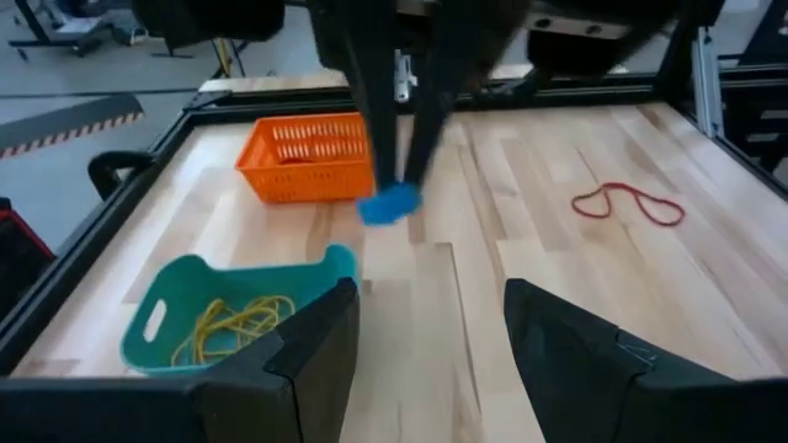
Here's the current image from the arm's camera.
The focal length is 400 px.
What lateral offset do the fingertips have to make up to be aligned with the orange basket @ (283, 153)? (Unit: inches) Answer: Something like 6.2 inches to the left.
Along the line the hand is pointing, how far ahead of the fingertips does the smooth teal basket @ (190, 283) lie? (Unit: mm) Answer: Estimated 188 millimetres.
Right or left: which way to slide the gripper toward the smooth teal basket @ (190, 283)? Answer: From what I can see, left.
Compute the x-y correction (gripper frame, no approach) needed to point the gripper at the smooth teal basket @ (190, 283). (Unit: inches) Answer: Move 7.0 inches to the left and 3.9 inches down.
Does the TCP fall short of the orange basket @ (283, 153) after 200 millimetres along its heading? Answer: Yes
